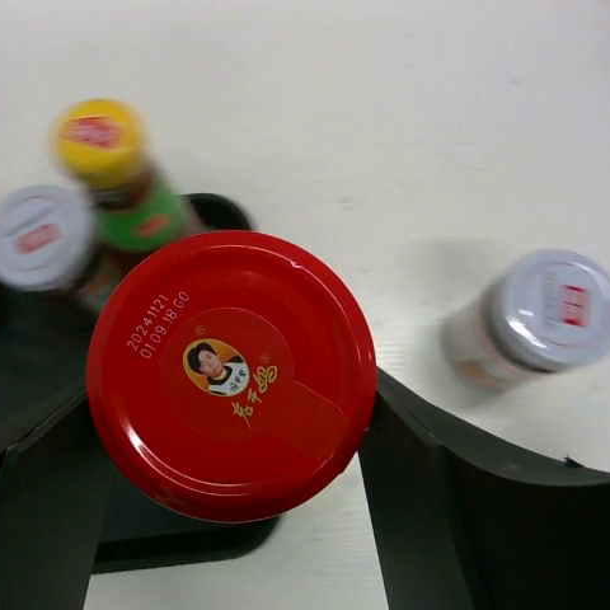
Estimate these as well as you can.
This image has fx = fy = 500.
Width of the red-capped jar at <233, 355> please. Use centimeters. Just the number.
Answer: 6.4
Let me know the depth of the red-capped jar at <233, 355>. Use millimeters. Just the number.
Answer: 111
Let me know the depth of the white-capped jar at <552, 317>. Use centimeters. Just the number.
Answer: 24.8
